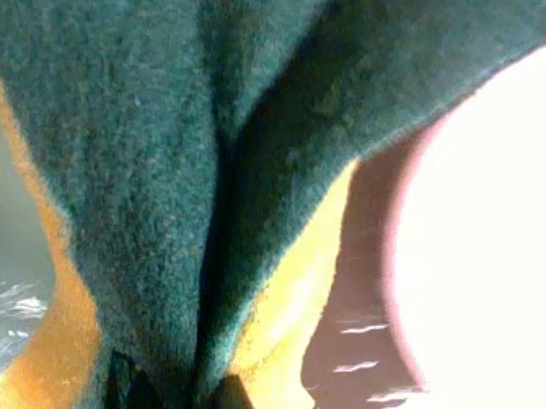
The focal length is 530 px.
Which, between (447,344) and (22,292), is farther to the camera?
(447,344)

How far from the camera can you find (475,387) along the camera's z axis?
265mm

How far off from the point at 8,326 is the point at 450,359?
197mm

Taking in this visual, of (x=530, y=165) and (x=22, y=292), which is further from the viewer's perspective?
(x=530, y=165)

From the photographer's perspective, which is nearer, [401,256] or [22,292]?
[22,292]

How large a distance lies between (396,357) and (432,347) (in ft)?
0.057

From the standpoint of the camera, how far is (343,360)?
245mm

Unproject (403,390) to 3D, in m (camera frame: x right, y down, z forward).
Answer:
(0.059, 0.086, 0.256)

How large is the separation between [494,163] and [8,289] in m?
0.212

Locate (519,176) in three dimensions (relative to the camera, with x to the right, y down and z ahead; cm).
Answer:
(10.6, -1.2, 25.0)

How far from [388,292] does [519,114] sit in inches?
3.70

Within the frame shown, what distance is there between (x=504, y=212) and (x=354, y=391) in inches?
4.12

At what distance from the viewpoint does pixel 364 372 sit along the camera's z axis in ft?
0.817

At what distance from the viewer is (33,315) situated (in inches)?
7.95

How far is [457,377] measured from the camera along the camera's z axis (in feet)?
0.856

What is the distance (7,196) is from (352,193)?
0.462 ft

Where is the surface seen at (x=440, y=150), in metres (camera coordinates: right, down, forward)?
(0.070, -0.023, 0.238)

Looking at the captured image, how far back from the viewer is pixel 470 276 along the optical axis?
253 mm

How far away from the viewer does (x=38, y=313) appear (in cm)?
20.2

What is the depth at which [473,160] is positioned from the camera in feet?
0.796

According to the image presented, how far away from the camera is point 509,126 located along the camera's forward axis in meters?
0.243
